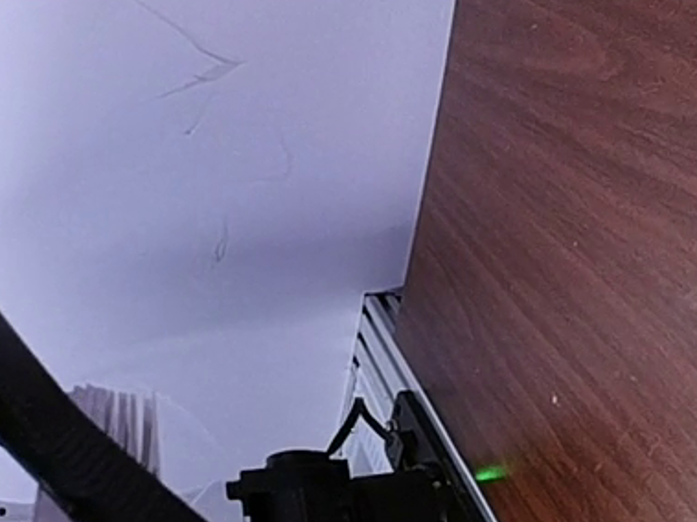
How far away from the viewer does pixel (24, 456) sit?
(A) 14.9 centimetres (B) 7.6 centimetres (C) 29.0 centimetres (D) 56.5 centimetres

(B)

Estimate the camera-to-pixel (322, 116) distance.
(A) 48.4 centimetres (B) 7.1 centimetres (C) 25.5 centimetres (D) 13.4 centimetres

(A)

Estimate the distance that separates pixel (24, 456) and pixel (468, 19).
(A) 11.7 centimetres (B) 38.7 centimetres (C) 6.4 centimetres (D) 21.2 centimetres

(B)

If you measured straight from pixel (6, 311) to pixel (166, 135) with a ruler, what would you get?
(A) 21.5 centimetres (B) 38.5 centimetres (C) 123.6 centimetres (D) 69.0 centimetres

(A)

